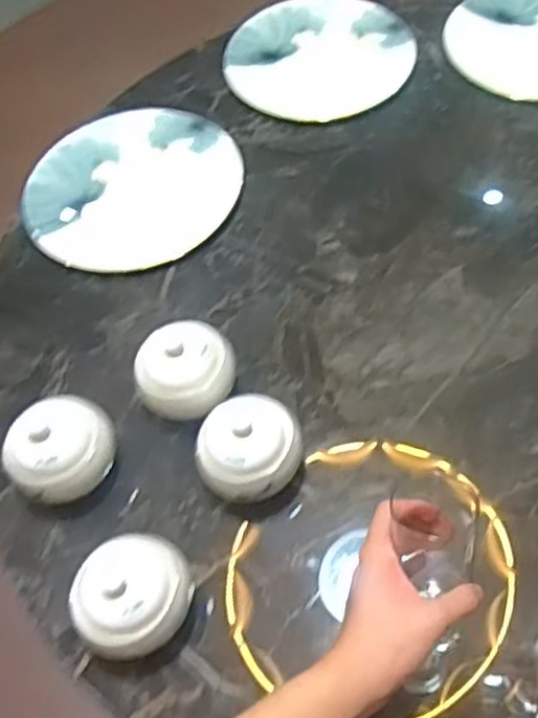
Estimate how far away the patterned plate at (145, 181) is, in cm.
98.7
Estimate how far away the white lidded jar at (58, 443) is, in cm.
74.8
